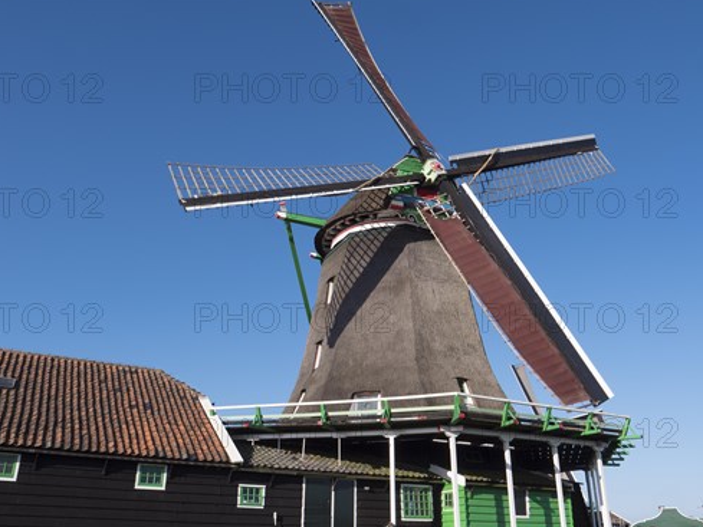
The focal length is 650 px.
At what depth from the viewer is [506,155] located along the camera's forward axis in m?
26.8

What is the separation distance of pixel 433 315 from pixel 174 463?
10038mm

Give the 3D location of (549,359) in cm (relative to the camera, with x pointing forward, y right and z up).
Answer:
(2030, 616, -300)

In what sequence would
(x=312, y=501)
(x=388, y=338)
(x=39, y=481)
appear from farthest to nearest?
1. (x=388, y=338)
2. (x=312, y=501)
3. (x=39, y=481)

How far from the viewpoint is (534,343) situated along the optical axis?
20662mm

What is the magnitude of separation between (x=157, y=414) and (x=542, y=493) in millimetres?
12642

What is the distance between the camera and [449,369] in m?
21.4

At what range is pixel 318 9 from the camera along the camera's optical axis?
30.0 meters

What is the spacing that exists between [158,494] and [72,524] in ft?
7.14

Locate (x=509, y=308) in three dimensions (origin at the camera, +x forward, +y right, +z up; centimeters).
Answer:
(2142, 518, -147)

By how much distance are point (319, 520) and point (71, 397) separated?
8.04m

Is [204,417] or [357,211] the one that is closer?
[204,417]

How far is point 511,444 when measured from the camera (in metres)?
21.1

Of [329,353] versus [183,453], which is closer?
[183,453]

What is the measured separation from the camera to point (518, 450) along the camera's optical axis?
2301cm

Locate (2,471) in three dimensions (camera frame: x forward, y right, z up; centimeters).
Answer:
(1540, -844, -504)

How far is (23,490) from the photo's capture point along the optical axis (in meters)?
15.5

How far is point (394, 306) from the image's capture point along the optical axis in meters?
22.9

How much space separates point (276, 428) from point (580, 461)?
12.0 m

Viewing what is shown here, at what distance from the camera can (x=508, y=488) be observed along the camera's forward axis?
63.3ft

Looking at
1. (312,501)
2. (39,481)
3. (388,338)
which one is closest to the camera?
(39,481)

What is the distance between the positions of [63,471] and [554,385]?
1405 centimetres

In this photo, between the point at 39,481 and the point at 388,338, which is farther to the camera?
the point at 388,338
